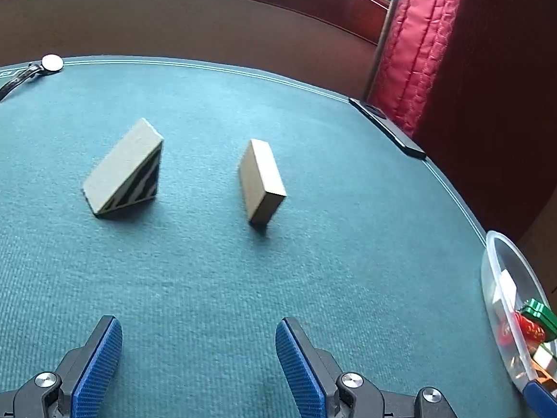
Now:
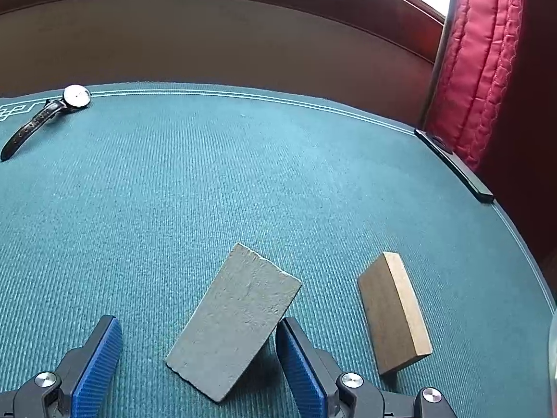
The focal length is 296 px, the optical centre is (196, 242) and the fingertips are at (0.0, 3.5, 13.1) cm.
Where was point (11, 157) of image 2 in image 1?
[1, 101]
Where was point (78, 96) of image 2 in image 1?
[53, 62]
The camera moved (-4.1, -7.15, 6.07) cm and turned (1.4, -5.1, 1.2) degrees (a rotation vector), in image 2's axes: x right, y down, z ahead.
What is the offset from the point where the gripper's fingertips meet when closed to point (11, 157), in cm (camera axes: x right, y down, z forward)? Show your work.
Match in image 1: (1, 101)
Lens distortion: too large to triangulate
Depth by eye: about 20.9 cm
Right of the camera: about -15.8 cm
Down from the camera: about -7.3 cm
From the fingertips = (right, down, depth) - fingertips = (-15.8, -7.3, 20.9) - (0.0, 3.5, 13.1) = (-15.8, -10.8, 7.8) cm
Between the fingers? no
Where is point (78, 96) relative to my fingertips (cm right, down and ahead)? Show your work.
Match in image 1: (53, 62)
Lens distortion: too large to triangulate
Depth by eye: about 26.4 cm
Right of the camera: about -12.3 cm
Down from the camera: about -15.2 cm
From the fingertips = (right, down, depth) - fingertips = (-12.3, -15.2, 26.4) - (0.0, 3.5, 13.1) = (-12.3, -18.7, 13.3) cm
Between the fingers? no
